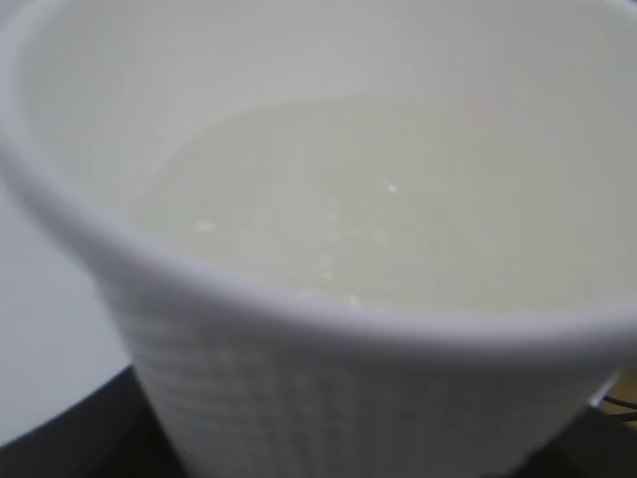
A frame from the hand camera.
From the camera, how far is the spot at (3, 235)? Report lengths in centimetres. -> 36.6cm
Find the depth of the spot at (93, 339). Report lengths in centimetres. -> 29.5cm
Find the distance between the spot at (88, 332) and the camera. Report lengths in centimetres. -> 29.9cm
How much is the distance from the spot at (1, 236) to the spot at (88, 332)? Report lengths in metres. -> 0.128m
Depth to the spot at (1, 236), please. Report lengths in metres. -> 0.365m
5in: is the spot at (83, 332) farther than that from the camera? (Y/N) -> Y
